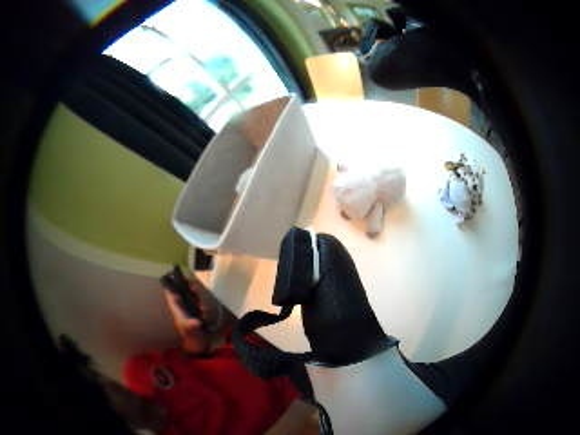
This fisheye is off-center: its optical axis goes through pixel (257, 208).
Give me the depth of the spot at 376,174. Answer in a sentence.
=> From the lens, the spot at 376,174 is about 16.7 centimeters away.
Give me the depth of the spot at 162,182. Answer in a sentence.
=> From the lens, the spot at 162,182 is about 42.3 centimeters away.
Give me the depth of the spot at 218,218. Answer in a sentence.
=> From the lens, the spot at 218,218 is about 41.7 centimeters away.
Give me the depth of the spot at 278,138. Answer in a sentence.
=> From the lens, the spot at 278,138 is about 21.0 centimeters away.
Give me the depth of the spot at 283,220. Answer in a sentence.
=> From the lens, the spot at 283,220 is about 25.4 centimeters away.
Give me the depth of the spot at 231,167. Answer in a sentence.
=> From the lens, the spot at 231,167 is about 43.6 centimeters away.
